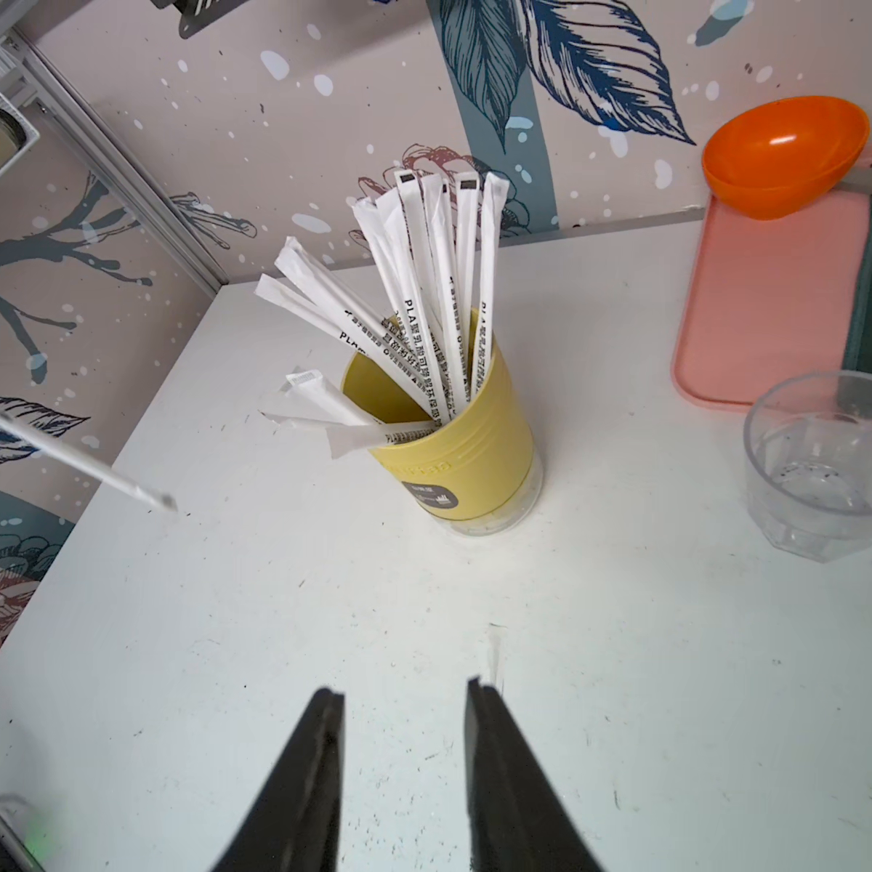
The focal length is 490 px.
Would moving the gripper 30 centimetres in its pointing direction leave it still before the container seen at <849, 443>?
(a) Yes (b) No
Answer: (b)
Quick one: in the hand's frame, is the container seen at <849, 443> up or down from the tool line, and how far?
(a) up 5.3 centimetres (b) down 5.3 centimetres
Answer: (b)
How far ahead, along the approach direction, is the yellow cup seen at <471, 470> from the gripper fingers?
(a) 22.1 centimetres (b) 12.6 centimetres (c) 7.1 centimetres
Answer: (a)
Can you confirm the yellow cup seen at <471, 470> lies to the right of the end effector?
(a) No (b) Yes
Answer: (b)
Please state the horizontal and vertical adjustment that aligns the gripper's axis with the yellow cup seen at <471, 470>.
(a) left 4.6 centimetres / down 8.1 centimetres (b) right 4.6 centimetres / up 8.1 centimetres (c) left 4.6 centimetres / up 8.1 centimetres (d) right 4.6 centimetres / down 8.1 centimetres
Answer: (d)
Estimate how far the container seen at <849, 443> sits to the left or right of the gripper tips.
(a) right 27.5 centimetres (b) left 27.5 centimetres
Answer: (a)
